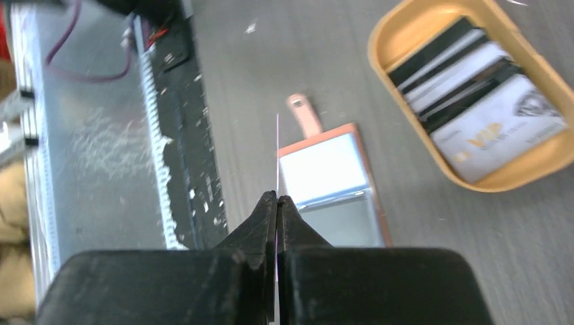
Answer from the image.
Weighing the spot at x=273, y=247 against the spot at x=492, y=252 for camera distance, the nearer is the spot at x=273, y=247.
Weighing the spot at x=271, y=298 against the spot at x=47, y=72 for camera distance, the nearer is the spot at x=271, y=298.
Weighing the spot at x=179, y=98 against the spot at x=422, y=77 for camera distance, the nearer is the spot at x=422, y=77.
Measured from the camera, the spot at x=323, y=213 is 341 mm away.
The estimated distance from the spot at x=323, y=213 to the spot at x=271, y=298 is 277 mm.
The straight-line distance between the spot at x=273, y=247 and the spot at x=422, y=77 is 267 mm.
